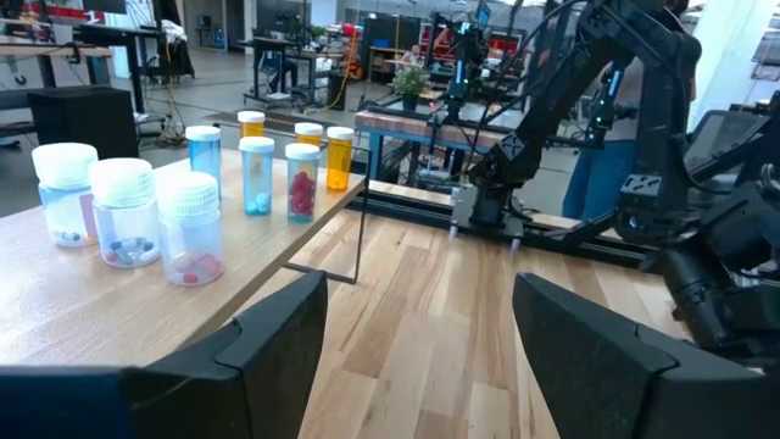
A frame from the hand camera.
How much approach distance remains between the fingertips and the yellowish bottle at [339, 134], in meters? ~0.298 meters
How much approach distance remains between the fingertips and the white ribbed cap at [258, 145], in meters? ~0.220 meters
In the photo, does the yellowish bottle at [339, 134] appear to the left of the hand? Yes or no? Yes
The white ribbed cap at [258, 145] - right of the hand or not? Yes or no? No
